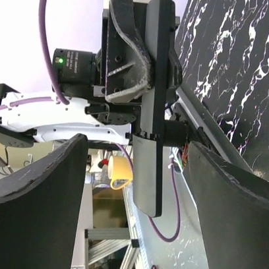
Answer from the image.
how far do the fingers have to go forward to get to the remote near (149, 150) about 0.016 m
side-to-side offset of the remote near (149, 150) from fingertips 0.009 m to the right
